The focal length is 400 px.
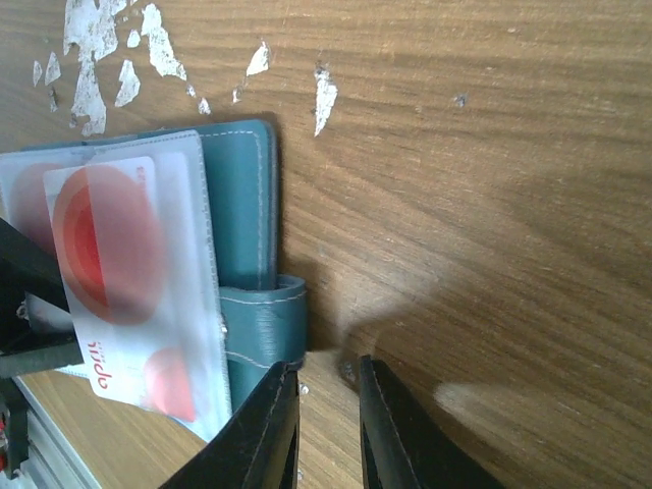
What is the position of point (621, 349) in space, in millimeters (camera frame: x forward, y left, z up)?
(66, -50, -17)

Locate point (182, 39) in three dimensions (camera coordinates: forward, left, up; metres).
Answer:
(0.120, 0.044, 0.063)

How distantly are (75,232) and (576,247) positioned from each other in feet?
0.45

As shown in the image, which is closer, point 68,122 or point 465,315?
point 465,315

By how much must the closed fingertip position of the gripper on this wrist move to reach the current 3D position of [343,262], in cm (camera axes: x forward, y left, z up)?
(0.2, -0.3, 2.9)

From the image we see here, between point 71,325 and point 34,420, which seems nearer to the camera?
point 71,325

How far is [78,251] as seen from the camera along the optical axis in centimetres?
13.0

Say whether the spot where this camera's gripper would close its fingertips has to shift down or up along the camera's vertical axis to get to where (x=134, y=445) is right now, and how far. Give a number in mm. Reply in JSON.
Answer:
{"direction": "down", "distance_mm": 57}

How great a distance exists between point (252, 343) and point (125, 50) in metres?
0.11

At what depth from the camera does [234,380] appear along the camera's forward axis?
4.25 inches

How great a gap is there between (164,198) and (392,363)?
2.78 inches

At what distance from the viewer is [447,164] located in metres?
0.08

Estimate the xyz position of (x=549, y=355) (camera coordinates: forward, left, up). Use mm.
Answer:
(73, -41, -20)

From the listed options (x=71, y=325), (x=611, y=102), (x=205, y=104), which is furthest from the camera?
(x=71, y=325)

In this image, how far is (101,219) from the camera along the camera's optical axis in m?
0.12

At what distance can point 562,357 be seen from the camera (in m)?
0.07

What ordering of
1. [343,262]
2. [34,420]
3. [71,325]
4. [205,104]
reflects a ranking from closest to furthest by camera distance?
[343,262] < [205,104] < [71,325] < [34,420]

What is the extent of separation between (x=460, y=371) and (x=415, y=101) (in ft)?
0.19

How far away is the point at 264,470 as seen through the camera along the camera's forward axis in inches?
2.39

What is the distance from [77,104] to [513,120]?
0.559ft

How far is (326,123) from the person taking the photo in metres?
0.09

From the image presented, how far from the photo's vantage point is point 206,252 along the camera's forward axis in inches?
3.91

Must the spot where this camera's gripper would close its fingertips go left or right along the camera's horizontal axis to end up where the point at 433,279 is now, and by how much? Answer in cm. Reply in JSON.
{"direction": "right", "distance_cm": 2.2}

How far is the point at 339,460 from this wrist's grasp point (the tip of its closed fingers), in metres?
0.03

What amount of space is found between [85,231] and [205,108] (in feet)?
0.18

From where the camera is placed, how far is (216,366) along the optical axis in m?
0.11

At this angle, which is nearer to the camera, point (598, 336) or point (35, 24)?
point (598, 336)
